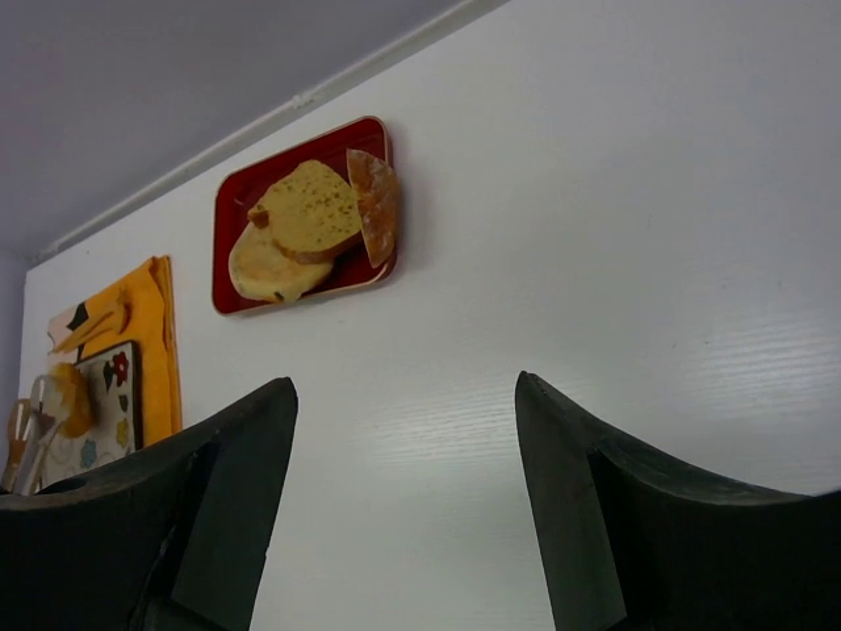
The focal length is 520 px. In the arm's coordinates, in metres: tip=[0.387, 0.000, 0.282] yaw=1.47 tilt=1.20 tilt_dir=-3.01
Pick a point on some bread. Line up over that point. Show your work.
Bread: at (375, 183)
Spot straight below the gripper: (606, 427)
Offset right in the image ~ -0.145 m
Offset up in the image ~ 0.196 m
Image right, in the arm's axes = (cos(yaw), sin(yaw)) = (cos(1.47), sin(1.47)) = (0.101, 0.995)
Image up, in the arm's axes = (-sin(yaw), cos(yaw)) = (-0.995, 0.101)
Move = offset right * image right + offset up * image up = -0.145 * (0.101, 0.995) + 0.196 * (-0.995, 0.101) = (-0.210, -0.124) m
Target = tip + move = (0.387, 0.000) + (-0.210, -0.124) = (0.177, -0.124) m
Length of the move = sqrt((-0.210)**2 + (-0.124)**2) = 0.244 m
Lined up already (within 0.02 m)? 0.244 >= 0.02, so no
